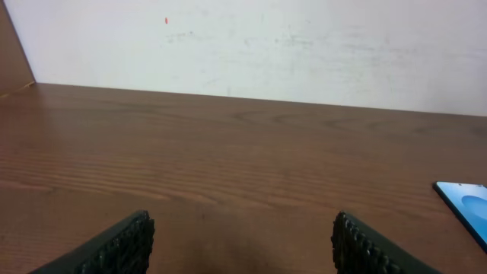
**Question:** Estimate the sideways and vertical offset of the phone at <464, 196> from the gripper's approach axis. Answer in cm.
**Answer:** Shift 30.9 cm to the right and 15.5 cm down.

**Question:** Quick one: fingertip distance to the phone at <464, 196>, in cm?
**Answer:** About 40.1 cm straight-line.

